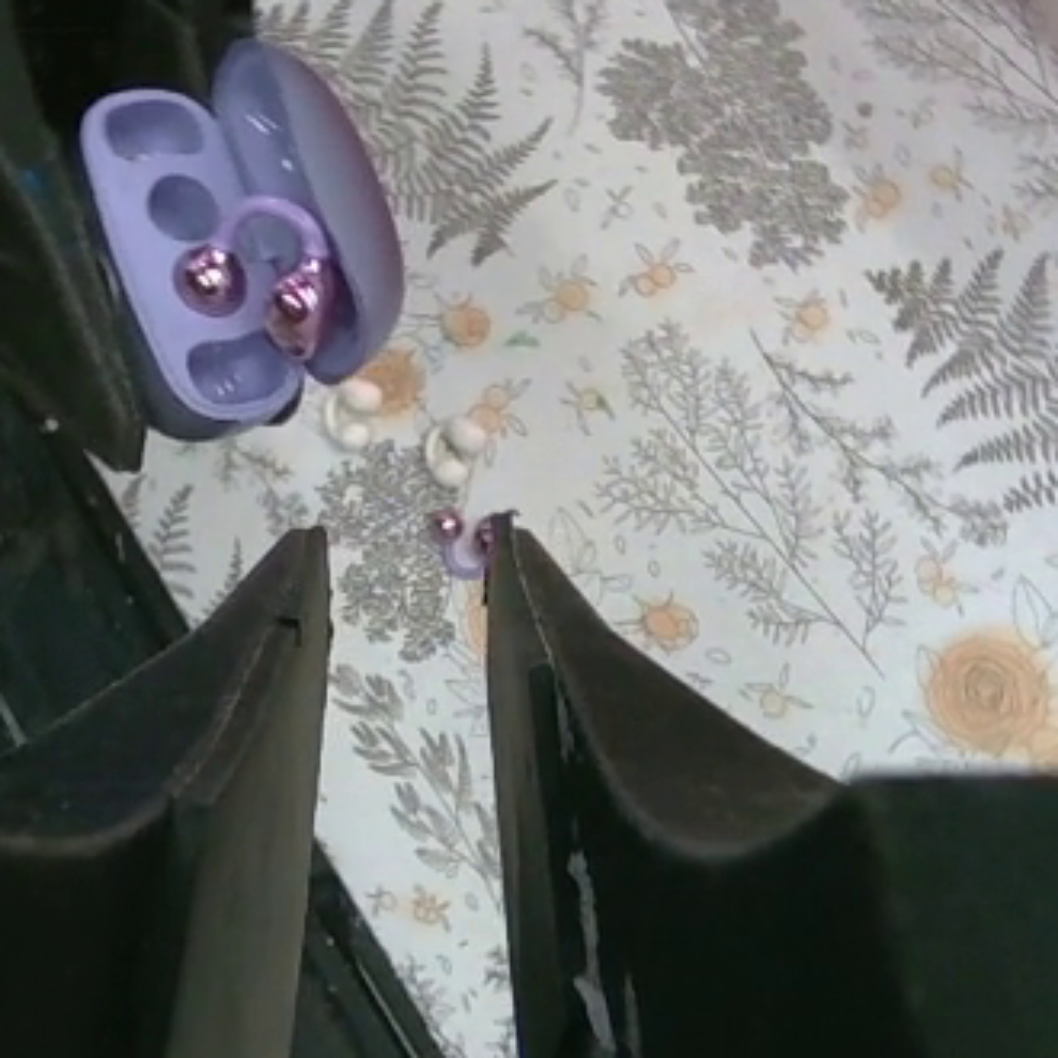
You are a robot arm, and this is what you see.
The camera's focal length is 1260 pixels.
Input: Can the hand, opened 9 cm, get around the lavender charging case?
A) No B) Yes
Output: B)
